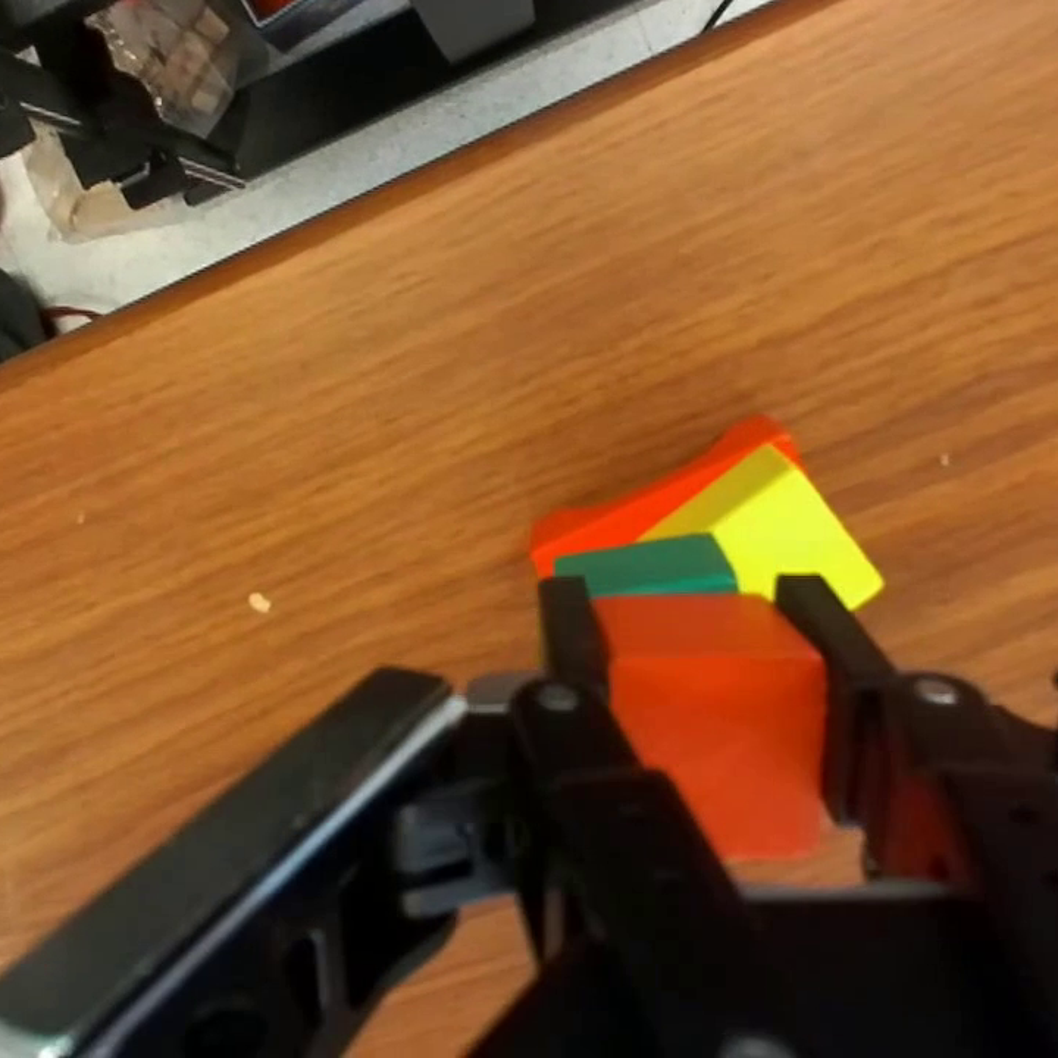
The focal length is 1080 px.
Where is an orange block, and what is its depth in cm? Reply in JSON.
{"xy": [686, 479], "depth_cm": 23.4}
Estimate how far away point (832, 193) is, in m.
0.24
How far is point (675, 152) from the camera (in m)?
0.25
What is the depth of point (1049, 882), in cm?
8.7
